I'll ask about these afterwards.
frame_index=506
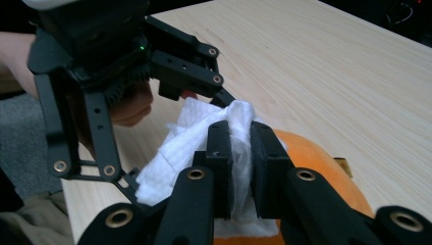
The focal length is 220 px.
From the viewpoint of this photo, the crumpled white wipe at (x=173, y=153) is 0.10 m away.
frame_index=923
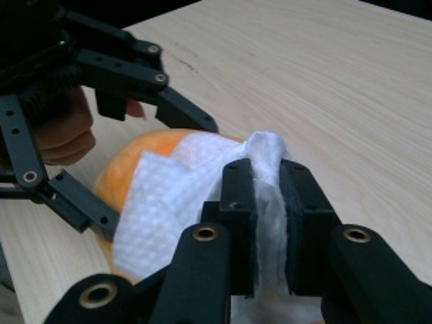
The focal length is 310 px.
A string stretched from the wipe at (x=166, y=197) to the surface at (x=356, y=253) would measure 0.07 m.
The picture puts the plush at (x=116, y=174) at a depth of 0.14 m.
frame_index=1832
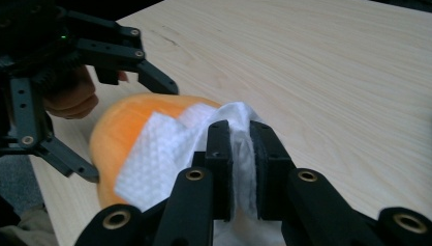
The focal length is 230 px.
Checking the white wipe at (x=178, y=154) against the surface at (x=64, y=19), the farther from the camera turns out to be the surface at (x=64, y=19).
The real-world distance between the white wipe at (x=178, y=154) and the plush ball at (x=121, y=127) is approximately 0.04 m.
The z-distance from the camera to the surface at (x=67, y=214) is 0.21 m.
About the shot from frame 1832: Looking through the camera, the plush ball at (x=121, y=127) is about 0.12 m away.
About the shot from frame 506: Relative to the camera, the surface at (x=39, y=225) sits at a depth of 0.28 m.
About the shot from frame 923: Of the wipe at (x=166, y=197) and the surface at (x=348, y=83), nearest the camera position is the wipe at (x=166, y=197).
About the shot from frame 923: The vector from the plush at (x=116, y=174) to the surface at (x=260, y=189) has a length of 0.08 m.
